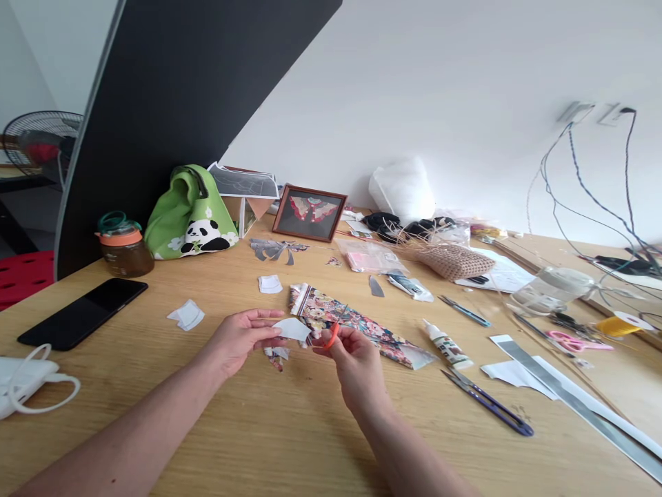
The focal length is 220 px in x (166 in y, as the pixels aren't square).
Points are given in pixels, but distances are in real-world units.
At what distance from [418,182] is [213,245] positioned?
1.030m

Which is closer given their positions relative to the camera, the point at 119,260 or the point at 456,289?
the point at 119,260

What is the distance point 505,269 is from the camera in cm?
88.1

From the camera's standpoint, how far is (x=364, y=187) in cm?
126.2

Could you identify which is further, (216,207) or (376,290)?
(376,290)

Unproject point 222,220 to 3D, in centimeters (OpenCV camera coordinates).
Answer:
(-28.0, -9.4, 51.8)

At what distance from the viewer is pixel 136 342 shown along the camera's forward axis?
300mm

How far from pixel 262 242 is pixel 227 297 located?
0.962 feet

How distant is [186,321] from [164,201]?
1.260ft

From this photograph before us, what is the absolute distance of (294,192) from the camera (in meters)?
0.748

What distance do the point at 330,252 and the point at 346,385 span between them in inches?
19.60

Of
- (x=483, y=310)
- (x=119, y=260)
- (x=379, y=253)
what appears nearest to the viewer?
(x=119, y=260)

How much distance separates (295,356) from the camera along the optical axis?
35.4 cm

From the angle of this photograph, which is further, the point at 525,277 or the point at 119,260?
the point at 525,277

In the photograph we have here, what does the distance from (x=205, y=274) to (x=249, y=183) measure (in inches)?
14.52

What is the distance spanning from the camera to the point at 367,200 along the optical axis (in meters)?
1.279

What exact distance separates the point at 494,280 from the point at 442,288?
0.210m

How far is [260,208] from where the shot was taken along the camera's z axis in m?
0.682

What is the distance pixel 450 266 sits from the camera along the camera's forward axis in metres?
0.687

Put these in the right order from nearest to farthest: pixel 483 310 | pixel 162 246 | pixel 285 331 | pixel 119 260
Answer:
pixel 285 331, pixel 119 260, pixel 162 246, pixel 483 310

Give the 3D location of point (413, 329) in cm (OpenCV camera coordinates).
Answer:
(16.6, 22.4, 48.4)

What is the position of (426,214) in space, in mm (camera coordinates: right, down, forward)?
(468, -227, 1176)

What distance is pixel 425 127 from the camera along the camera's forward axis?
1333 millimetres
